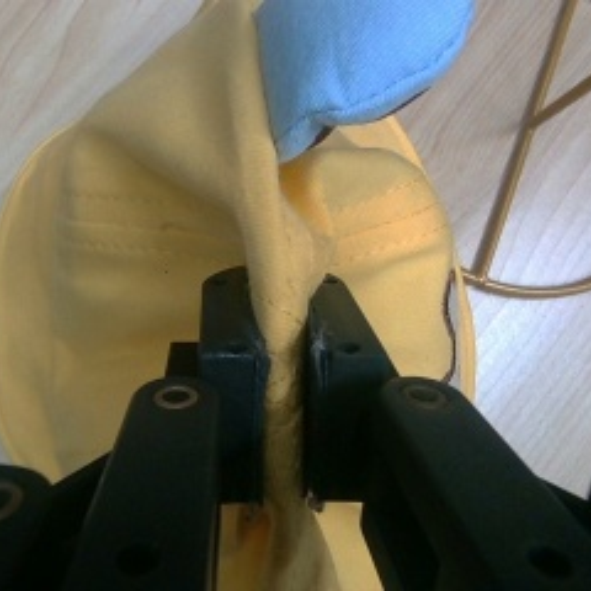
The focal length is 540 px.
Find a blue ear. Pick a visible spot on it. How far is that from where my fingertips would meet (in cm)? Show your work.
Where the fingertips would meet: pixel (264, 331), depth ≈ 11.4 cm
Blue ear: pixel (355, 52), depth ≈ 8.1 cm
Forward = object depth - fingertip depth = 8.1 - 11.4 = -3.3 cm
Right of the fingertips ≈ 1.1 cm
Down from the fingertips ≈ -4.5 cm
Distance = sqrt(forward^2 + right^2 + down^2) = sqrt((-3.3)^2 + 1.1^2 + (-4.5)^2) = 5.7 cm
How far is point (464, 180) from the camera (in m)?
0.249
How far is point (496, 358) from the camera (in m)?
0.242
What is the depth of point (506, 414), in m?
0.239
